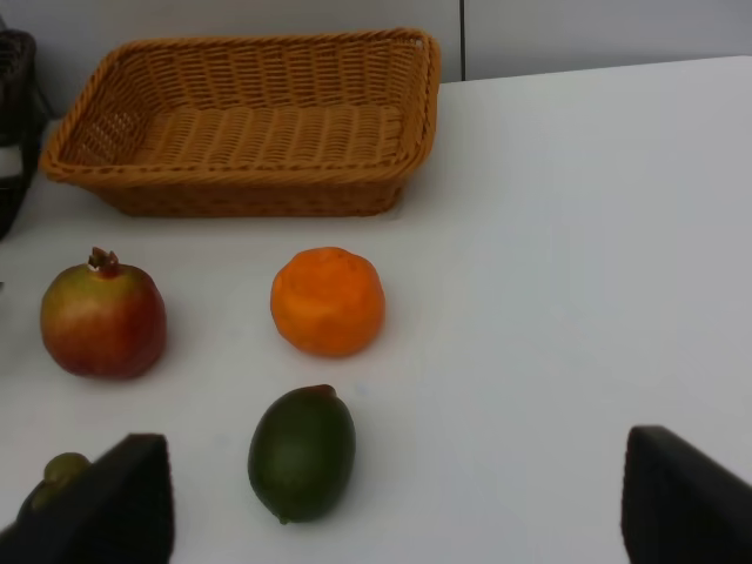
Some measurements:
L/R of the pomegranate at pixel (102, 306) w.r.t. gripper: left
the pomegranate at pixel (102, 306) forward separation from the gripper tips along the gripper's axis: 0.289 meters
